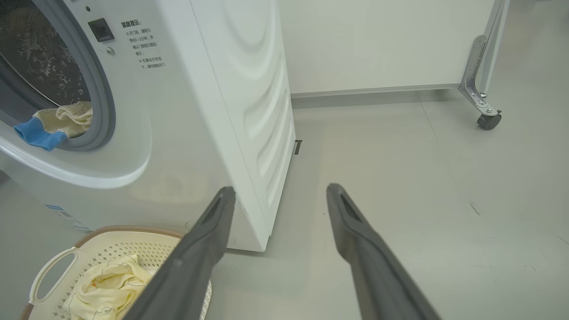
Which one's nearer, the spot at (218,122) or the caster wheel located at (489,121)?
The spot at (218,122)
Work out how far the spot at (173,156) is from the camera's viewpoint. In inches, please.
13.4 inches
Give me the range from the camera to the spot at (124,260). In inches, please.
19.8 inches
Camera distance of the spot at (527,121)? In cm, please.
72.1 centimetres
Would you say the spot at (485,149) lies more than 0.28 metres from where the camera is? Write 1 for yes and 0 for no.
1
